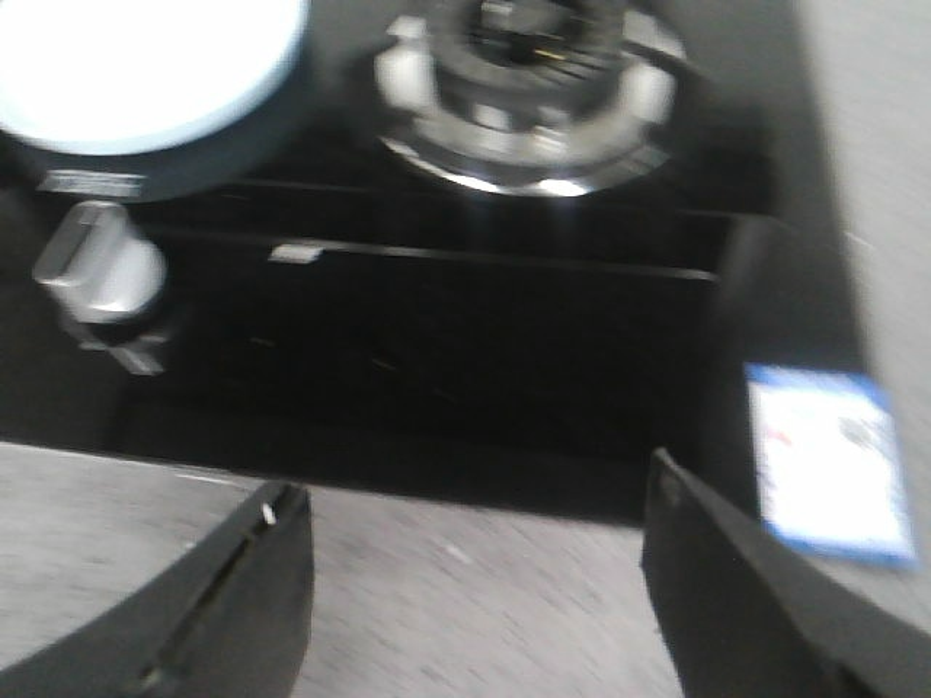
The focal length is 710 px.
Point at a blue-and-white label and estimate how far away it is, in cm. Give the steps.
Location: (829, 458)
Edges: (817, 370), (840, 557)
Apparent size = sqrt((840 - 817)^2 + (557 - 370)^2) = 188 px
True size: about 7.2 cm
Depth = focal length * true size / apparent size = 710 * 7.2 / 188 = 27.2 cm
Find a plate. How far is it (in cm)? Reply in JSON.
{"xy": [133, 60], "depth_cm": 41.4}
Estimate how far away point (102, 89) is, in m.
0.400
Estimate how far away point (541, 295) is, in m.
0.313
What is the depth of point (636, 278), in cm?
31.4
